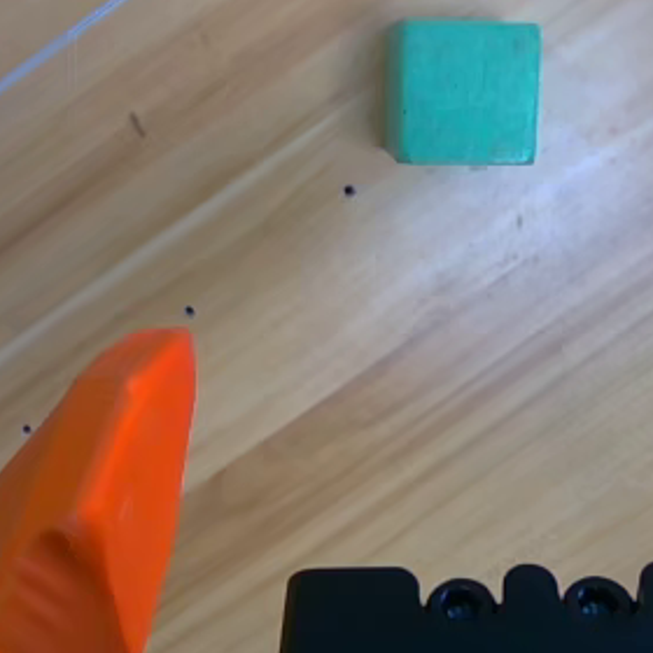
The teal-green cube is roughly 42 mm across.
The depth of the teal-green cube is 260 mm.
